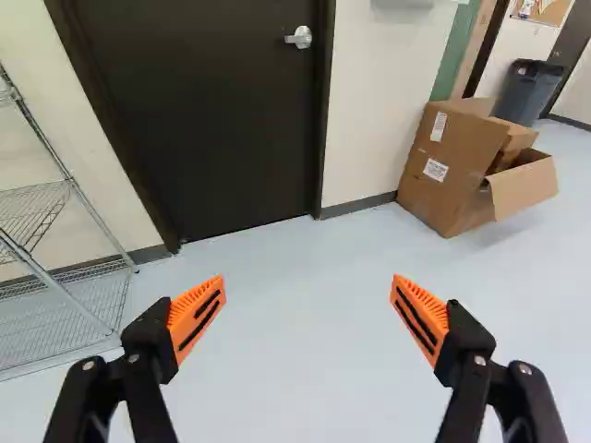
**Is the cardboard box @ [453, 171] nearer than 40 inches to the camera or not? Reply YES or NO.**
NO

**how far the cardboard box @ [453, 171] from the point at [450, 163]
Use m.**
Just about 0.047 meters.

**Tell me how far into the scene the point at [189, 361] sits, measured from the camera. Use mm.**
Depth: 871 millimeters.

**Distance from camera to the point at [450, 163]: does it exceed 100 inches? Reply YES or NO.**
NO

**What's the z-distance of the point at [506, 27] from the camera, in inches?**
Close to 80.2 inches.

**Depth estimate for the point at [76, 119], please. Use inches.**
Around 32.1 inches.

